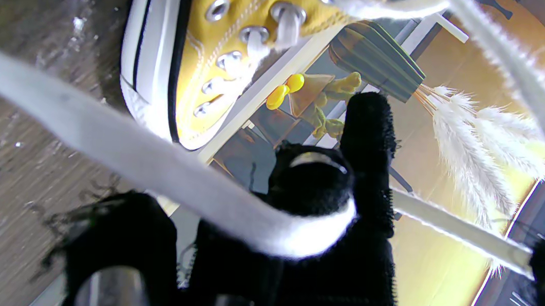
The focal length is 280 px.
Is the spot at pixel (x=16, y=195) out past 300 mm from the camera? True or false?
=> False
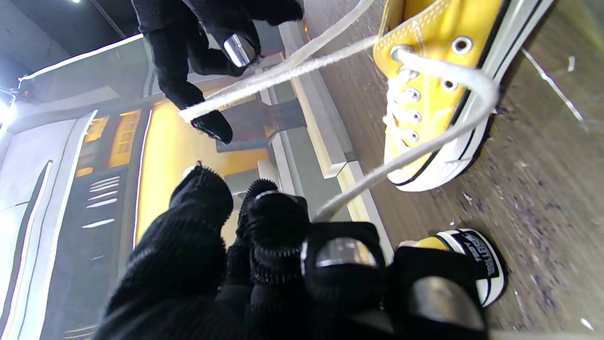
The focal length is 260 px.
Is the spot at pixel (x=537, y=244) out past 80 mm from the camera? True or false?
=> True
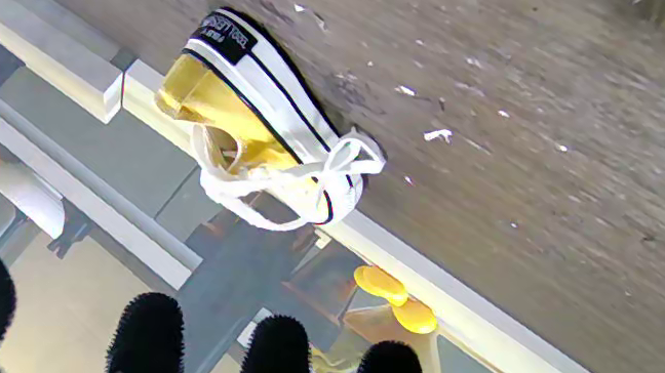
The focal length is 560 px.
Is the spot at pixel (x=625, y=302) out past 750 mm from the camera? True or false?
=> False
